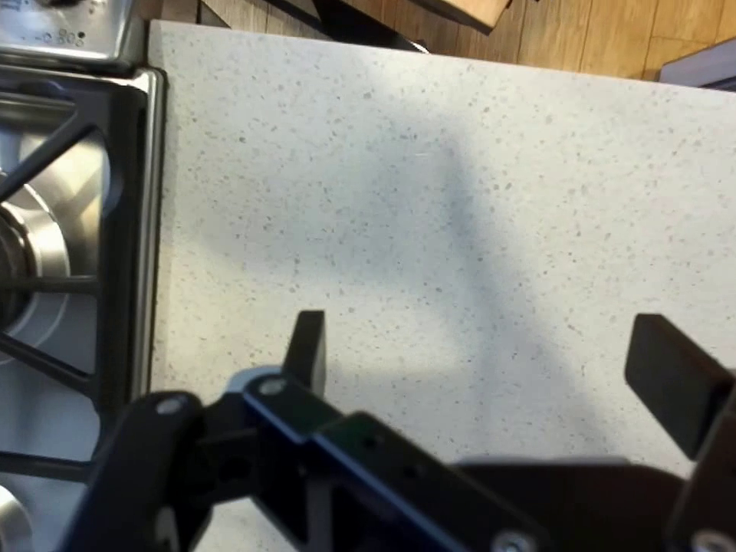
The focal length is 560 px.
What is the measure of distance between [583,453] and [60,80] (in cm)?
43.0

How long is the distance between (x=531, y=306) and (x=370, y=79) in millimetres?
190

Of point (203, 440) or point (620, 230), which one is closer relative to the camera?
point (203, 440)

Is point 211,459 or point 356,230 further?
point 356,230

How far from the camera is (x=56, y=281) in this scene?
0.366 metres

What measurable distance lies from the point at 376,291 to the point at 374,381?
66mm

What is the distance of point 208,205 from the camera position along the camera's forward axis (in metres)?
0.386

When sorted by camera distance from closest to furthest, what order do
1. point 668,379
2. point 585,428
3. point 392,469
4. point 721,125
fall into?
point 392,469
point 668,379
point 721,125
point 585,428

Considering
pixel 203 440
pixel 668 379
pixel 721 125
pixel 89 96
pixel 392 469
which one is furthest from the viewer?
pixel 721 125

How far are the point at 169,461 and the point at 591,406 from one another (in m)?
0.374

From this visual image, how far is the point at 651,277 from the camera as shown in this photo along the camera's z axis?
39.2 centimetres

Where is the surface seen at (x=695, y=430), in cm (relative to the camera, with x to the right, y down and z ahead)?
(7.5, 3.6, 12.9)

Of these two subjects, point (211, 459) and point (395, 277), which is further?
point (395, 277)

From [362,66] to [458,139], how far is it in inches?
3.12

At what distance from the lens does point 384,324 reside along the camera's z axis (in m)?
0.400

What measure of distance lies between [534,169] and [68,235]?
323mm

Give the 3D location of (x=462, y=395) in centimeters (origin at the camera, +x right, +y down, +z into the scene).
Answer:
(6.9, 8.7, 40.7)

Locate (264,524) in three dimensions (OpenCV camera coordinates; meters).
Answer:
(-0.078, 0.188, 0.424)

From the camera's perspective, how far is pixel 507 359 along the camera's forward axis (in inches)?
15.86

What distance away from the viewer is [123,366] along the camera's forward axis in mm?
365

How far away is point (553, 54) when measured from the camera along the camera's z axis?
122.2 centimetres

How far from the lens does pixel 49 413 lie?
0.415 m

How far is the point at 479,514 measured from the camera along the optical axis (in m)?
0.075
